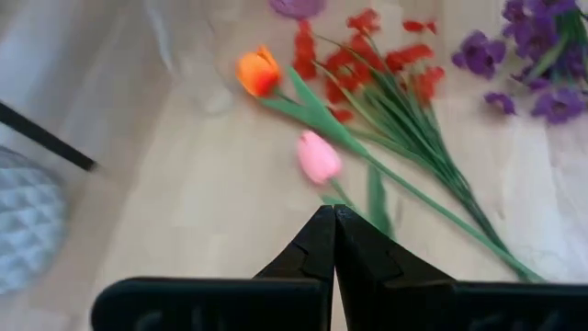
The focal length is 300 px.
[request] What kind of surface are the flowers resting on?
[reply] They are lying on a pale, beige or off-white surface.
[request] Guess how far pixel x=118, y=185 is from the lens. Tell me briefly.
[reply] Looks like 26.7 centimetres.
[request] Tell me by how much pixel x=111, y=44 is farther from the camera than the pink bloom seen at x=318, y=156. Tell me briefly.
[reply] Pixel x=111, y=44 is 8.2 centimetres farther back.
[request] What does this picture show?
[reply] It shows a robot gripper above a light surface scattered with colourful flowers, including tulips and sprays of red and purple blooms.
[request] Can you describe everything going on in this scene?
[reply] Several flowers lie on a pale surface, including an orange tulip, a pink tulip, a bunch of small red flowers with long green stems, and purple blooms in the upper right corner. A blurry transparent object stands near the top left, and a grey textured object sits at the left edge. The dark gripper reaches in from the bottom of the view.
